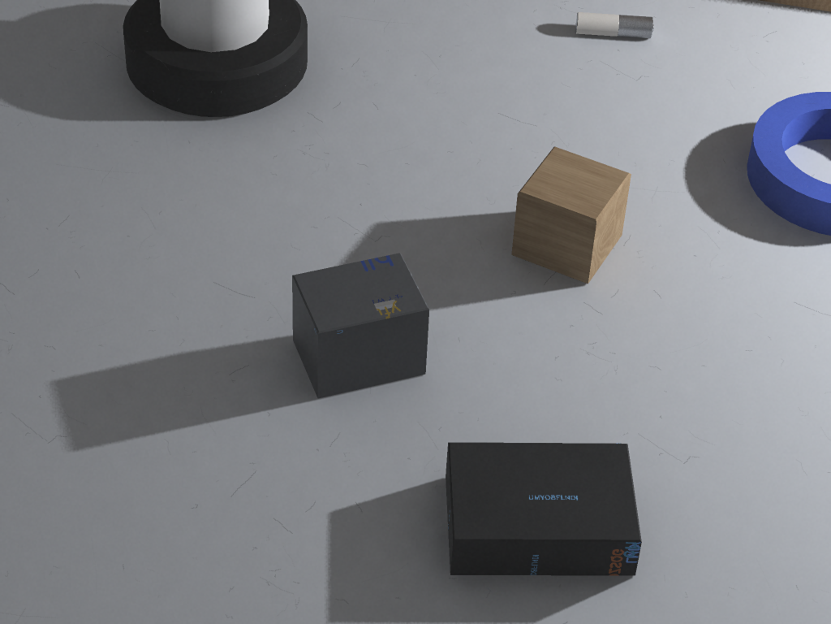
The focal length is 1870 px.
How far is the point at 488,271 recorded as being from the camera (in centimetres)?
107.5

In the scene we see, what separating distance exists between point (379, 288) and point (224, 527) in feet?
0.500

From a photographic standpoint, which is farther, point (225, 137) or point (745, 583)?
point (225, 137)

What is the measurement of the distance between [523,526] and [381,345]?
0.137 metres

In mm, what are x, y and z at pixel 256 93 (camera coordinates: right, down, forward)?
(-99, -135, 1160)

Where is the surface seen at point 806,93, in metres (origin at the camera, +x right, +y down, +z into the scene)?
(0.252, -0.141, 1.210)

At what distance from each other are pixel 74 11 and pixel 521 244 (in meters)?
0.370

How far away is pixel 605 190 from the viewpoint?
3.464 ft

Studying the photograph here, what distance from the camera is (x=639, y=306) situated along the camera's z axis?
1.059 meters

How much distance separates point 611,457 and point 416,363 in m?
0.126

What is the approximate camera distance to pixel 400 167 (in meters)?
1.140

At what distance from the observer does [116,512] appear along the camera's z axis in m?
0.937

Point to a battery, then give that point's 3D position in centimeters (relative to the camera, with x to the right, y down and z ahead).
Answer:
(614, 25), at (13.2, -18.9, 123.7)

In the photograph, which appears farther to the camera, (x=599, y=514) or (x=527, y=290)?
(x=527, y=290)

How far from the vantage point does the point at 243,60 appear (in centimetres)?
115.4

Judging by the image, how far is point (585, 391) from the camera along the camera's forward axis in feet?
3.313

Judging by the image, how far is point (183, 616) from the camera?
35.14 inches
